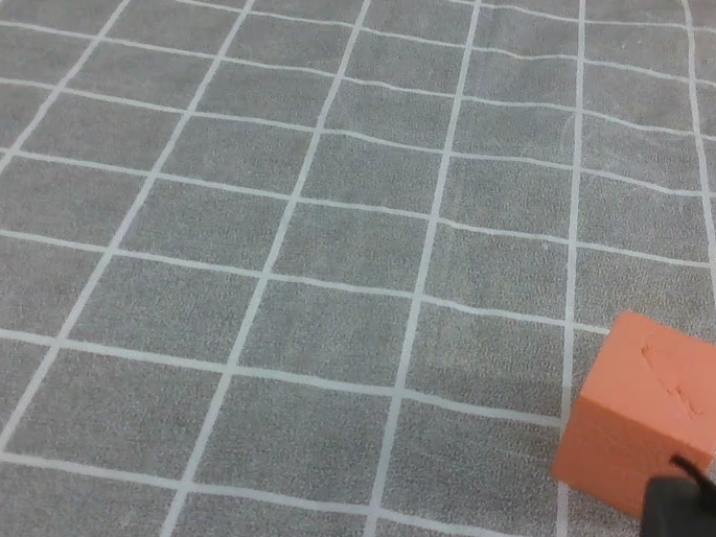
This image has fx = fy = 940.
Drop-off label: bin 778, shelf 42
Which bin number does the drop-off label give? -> Bin 778.
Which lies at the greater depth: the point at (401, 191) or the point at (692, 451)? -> point at (401, 191)
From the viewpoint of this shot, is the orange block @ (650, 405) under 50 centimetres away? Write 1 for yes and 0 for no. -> 1
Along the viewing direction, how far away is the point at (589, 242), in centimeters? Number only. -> 31.2
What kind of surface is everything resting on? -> A grey cloth with a white grid pattern.
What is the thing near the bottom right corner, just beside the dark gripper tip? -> It is an orange block with a mark on its top.
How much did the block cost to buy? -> Can't tell from the photo.
